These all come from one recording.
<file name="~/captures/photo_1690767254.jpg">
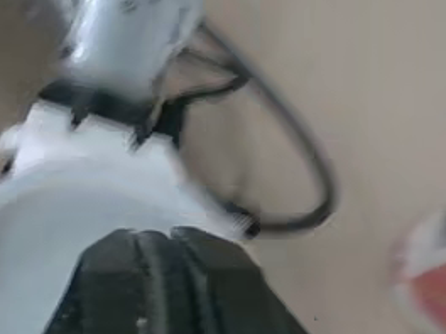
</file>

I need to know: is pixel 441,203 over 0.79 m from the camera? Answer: No.
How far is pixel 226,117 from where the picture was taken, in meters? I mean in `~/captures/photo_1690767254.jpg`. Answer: About 0.333 m.
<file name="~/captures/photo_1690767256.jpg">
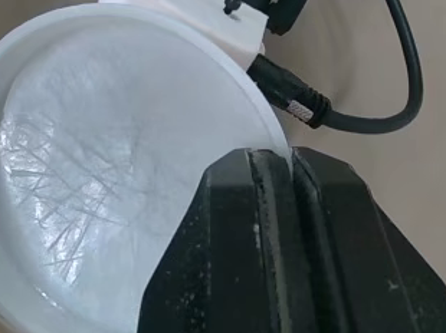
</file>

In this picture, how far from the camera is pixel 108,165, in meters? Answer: About 0.113 m.
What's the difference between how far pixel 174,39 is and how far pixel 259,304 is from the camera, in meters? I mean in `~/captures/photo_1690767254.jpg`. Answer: About 0.184 m.
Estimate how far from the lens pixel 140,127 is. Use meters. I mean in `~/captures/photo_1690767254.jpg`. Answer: About 0.236 m.
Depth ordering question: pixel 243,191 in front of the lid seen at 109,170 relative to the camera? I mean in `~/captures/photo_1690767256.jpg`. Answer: Yes.
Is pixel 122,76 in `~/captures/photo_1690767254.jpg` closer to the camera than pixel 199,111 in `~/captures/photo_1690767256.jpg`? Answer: No.
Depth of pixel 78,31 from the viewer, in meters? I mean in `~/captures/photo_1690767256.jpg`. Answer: About 0.109 m.
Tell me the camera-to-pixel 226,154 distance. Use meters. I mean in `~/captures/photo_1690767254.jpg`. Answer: About 0.326 m.
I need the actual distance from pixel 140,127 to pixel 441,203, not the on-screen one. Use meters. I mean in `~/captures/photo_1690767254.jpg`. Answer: About 0.203 m.
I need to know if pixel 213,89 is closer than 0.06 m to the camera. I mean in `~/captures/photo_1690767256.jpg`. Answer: No.
